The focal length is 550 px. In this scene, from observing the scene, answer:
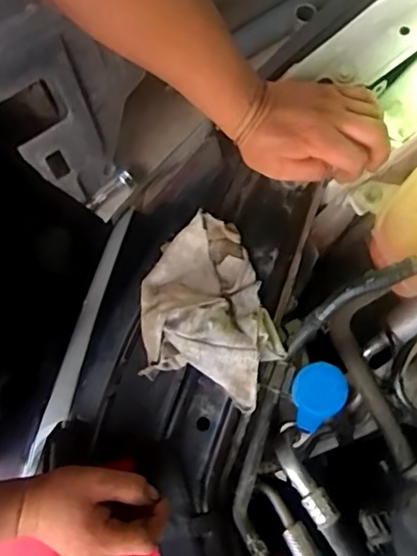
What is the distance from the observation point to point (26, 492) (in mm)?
465

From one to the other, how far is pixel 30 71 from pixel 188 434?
2.951 feet

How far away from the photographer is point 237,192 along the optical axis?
0.536 metres

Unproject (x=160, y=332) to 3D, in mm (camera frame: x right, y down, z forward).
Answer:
(-43, 53, 512)

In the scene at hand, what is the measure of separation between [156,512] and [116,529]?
0.039 m

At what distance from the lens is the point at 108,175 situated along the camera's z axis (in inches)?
58.10

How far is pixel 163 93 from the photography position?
157.2 cm

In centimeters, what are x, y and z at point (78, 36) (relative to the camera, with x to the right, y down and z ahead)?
(-25.3, -47.1, 114.2)

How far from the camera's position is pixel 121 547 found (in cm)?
43.8

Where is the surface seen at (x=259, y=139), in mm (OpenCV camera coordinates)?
(45, -118, 485)

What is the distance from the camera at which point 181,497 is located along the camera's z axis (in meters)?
0.513

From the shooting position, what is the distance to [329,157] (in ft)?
1.555

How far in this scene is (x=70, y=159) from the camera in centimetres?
135.9

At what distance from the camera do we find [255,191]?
528mm

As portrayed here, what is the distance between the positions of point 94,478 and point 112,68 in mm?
1053
